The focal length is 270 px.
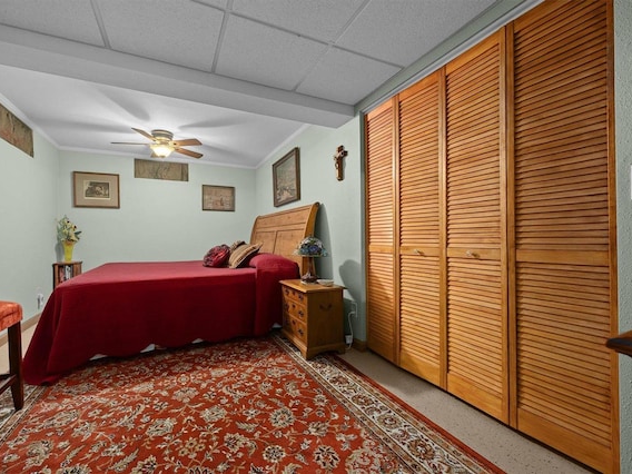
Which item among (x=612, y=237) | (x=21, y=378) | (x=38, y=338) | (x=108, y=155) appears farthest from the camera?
(x=108, y=155)

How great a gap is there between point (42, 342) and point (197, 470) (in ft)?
6.22

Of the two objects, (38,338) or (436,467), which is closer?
(436,467)

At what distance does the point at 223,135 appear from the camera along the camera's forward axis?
390 centimetres

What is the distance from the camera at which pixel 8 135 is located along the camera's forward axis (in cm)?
282

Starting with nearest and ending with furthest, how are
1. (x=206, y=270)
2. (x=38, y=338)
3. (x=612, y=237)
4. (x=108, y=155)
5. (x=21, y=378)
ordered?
1. (x=612, y=237)
2. (x=21, y=378)
3. (x=38, y=338)
4. (x=206, y=270)
5. (x=108, y=155)

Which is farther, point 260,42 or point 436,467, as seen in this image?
point 260,42

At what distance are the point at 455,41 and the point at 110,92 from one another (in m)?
3.05

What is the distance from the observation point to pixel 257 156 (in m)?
4.92

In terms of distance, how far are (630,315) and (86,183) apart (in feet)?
20.0

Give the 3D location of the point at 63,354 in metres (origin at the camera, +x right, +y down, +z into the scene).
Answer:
(-2.06, 0.96, 2.10)

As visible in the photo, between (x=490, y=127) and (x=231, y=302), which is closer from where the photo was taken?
(x=490, y=127)

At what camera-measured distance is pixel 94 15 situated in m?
1.55

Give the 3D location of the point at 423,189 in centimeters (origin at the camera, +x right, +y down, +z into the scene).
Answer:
(82, -37, 216)

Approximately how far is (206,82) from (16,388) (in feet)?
8.19

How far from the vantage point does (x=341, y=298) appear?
8.64 ft

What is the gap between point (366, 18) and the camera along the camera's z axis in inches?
66.6

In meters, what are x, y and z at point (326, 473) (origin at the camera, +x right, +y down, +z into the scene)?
(0.04, 1.10, 1.27)

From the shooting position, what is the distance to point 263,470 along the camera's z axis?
1.27m

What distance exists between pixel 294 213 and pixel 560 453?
3.06 metres

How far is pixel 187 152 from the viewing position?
3832mm

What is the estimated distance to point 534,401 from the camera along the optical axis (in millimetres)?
1530

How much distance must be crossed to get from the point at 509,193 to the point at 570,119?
0.41 metres
